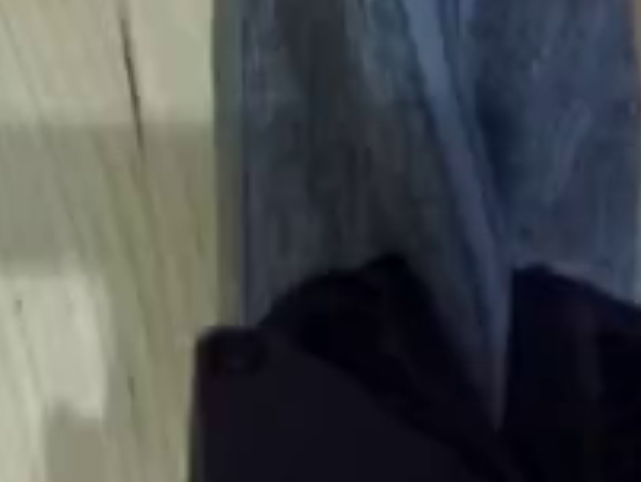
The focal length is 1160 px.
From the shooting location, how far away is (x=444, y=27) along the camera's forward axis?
19.0 cm

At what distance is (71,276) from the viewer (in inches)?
10.22

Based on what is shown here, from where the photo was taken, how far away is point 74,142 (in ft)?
0.855

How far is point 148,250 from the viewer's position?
263 millimetres

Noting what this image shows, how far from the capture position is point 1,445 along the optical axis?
0.256 meters

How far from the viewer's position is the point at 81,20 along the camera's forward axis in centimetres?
26.2

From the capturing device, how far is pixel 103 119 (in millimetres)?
262

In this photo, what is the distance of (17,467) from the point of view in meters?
0.257
